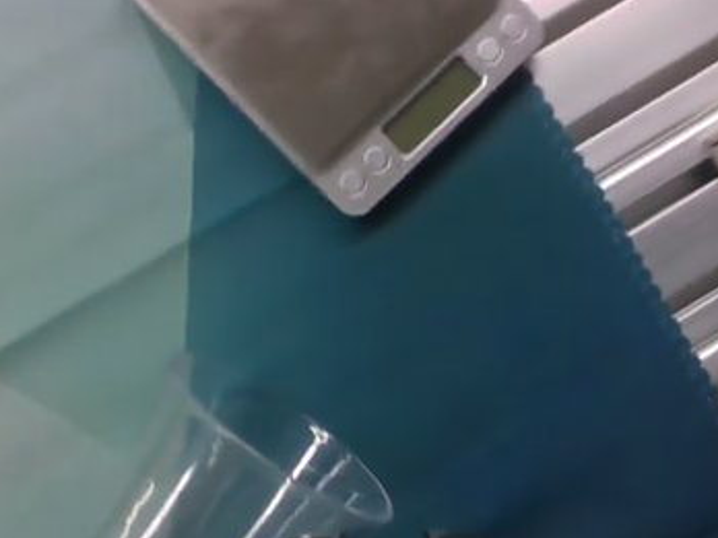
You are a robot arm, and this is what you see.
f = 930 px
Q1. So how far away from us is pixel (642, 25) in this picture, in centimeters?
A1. 36.7 cm

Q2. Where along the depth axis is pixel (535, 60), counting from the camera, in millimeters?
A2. 363 mm

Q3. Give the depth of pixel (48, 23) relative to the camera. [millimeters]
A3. 346 mm

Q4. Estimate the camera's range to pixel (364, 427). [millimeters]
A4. 353 mm

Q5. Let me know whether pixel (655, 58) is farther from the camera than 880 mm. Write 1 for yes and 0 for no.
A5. 0

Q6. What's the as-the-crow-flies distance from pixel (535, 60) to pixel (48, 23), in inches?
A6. 7.2 in

